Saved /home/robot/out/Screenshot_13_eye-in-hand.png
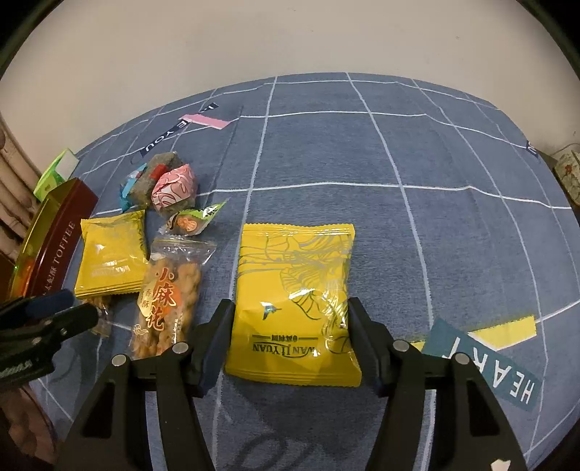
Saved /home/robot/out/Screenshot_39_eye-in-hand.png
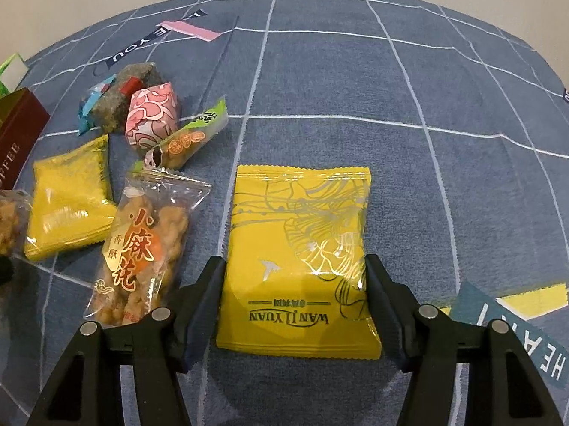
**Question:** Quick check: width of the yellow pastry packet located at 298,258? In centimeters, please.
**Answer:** approx. 5.9 centimeters

